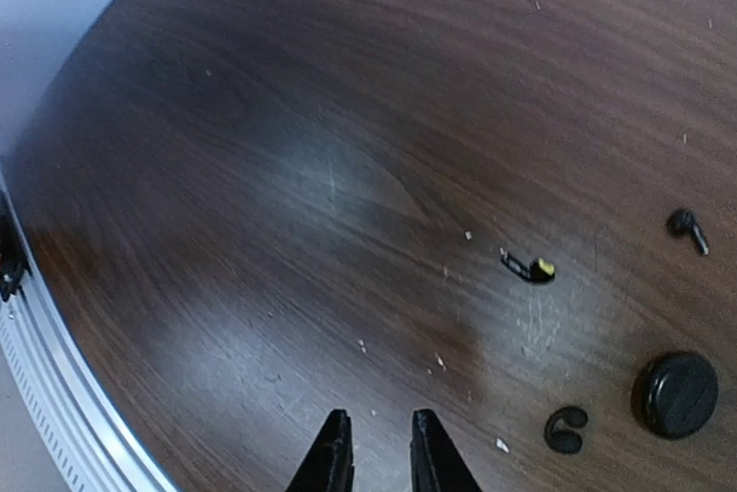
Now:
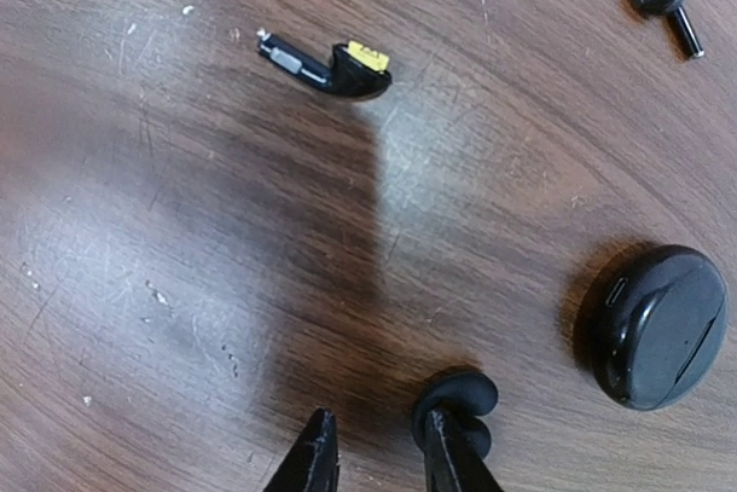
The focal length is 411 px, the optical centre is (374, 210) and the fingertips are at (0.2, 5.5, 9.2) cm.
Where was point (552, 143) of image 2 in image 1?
[621, 304]
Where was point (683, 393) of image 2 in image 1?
[689, 430]
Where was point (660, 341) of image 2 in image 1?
[669, 396]
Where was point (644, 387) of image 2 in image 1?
[662, 419]
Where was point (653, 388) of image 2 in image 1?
[667, 422]
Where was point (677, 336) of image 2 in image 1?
[679, 394]
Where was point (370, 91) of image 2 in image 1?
[545, 281]
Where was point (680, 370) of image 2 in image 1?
[684, 414]
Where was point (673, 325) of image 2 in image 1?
[676, 389]
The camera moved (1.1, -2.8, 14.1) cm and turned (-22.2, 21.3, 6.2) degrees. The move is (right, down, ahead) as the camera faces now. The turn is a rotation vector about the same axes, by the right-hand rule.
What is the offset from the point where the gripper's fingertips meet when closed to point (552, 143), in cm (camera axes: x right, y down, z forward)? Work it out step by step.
Match in image 1: (621, 304)
Lens distortion: too large to triangulate
Depth ≈ 9.9 cm
Right of the camera ≈ 4.6 cm
Down from the camera ≈ -1.7 cm
Offset = (right, down, depth) - fingertips = (4.6, -1.7, 9.9) - (0.2, 5.5, 9.2) = (4.4, -7.2, 0.7) cm
Between the fingers? no
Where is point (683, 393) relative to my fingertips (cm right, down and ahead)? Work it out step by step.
Match in image 1: (689, 430)
Lens distortion: too large to triangulate
Depth ≈ 8.9 cm
Right of the camera ≈ 9.2 cm
Down from the camera ≈ 5.4 cm
Offset = (right, down, depth) - fingertips = (9.2, 5.4, 8.9) - (0.2, 5.5, 9.2) = (9.0, -0.1, -0.3) cm
Between the fingers? no
